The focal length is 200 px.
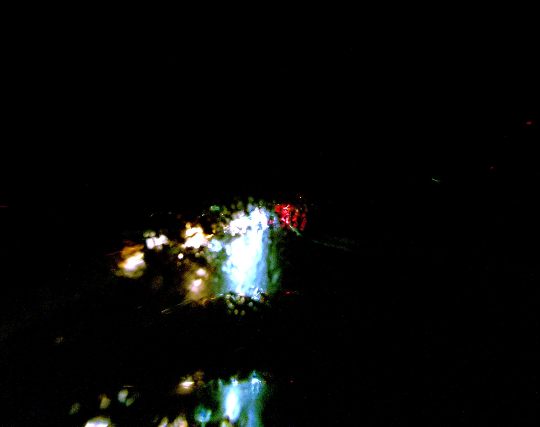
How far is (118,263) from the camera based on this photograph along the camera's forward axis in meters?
3.34

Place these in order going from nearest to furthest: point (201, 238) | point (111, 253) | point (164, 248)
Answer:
point (111, 253)
point (164, 248)
point (201, 238)

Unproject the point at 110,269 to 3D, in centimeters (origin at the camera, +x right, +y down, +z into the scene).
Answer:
(-254, 87, 314)

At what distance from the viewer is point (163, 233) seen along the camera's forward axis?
6652 millimetres

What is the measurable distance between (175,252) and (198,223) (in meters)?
2.86

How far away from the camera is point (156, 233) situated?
626 cm

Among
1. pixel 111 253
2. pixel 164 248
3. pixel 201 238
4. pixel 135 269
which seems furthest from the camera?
pixel 201 238

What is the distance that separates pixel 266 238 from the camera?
504 inches

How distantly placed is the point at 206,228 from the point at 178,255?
1866 mm

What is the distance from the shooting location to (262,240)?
11464 mm

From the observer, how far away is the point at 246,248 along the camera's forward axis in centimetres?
887

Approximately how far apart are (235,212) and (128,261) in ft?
36.4

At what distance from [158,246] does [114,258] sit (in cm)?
325

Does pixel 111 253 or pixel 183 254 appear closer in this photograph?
pixel 111 253

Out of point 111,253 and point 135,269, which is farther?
point 135,269

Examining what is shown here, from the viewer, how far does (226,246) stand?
941 cm

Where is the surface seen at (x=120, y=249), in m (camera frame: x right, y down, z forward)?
(-2.64, 0.63, 3.49)

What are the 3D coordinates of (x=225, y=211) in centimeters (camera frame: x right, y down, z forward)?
(-341, -2, 1440)

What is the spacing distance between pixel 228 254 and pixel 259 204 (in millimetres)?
5853

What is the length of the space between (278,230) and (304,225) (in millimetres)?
32414

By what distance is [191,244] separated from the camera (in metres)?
6.69

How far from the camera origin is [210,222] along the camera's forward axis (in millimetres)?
8873
